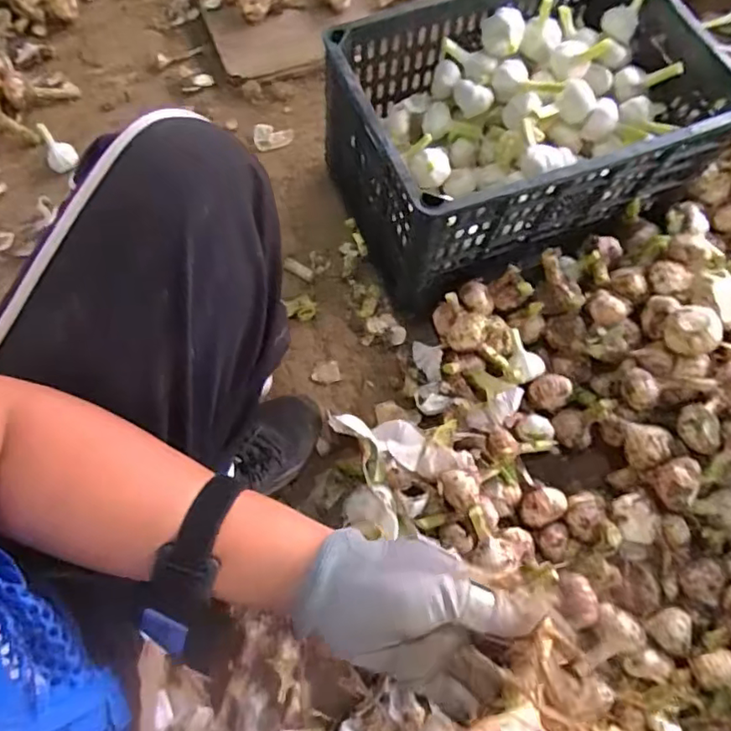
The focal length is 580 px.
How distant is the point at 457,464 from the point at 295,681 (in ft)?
0.976

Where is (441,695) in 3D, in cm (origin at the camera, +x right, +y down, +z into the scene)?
(4.4, 19.3, 35.1)

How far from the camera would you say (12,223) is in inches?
33.62

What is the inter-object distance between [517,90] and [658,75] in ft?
0.615

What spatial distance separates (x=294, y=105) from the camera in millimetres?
956

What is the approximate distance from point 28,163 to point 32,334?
686mm

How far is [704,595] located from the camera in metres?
0.662

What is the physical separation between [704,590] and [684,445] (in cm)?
15.7

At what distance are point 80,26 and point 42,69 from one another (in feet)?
0.364

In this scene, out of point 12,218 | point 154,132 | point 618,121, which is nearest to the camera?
point 154,132

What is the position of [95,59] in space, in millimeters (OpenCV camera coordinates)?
(-486, -551, 1000)

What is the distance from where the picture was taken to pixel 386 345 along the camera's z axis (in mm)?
793

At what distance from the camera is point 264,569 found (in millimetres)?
335

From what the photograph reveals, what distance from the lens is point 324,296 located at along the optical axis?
32.62 inches

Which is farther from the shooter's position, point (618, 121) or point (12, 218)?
point (12, 218)

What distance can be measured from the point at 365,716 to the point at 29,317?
21.17 inches

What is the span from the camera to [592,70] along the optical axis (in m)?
0.770

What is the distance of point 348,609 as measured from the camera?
33.0 centimetres

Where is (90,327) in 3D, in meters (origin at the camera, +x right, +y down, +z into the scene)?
(-0.184, -0.025, 0.377)

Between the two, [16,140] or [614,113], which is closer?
[614,113]

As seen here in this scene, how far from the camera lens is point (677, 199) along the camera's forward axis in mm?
832

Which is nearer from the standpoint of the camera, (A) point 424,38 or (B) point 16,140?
(A) point 424,38

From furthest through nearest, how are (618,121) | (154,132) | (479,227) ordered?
(618,121) → (479,227) → (154,132)
